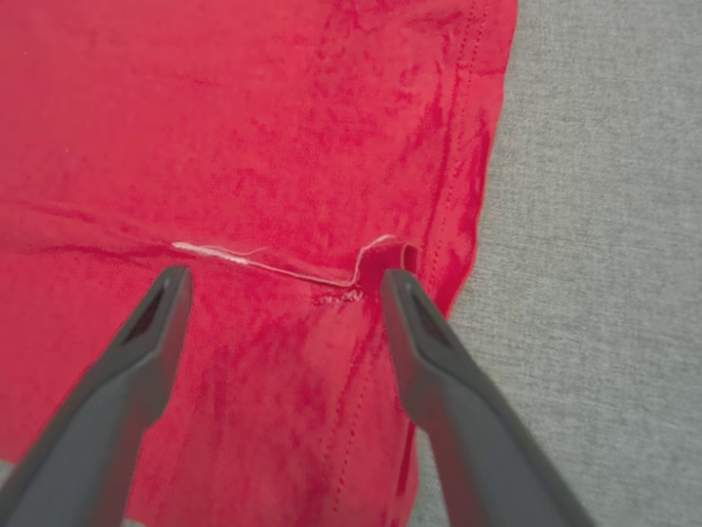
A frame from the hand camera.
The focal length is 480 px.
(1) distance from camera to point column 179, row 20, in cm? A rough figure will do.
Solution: 22 cm.
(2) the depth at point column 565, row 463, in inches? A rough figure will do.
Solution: 6 in.
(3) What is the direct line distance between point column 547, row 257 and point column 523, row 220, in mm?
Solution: 15 mm.
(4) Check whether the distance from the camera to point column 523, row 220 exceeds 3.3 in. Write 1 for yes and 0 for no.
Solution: 1
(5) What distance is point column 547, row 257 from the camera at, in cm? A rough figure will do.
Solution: 17 cm.
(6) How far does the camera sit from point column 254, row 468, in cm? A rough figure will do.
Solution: 14 cm.
